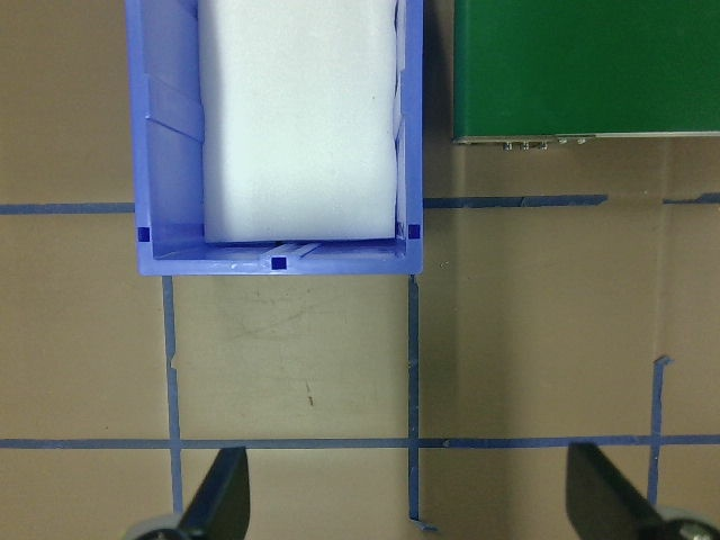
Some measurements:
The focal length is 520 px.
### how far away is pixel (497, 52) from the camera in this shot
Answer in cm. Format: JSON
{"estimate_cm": 40.1}

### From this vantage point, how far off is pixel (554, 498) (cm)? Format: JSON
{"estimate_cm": 52.1}

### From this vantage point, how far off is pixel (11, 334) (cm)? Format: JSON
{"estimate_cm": 52.1}

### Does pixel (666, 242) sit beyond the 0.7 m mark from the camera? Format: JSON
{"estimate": false}

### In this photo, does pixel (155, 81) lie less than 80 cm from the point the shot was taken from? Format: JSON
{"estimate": true}

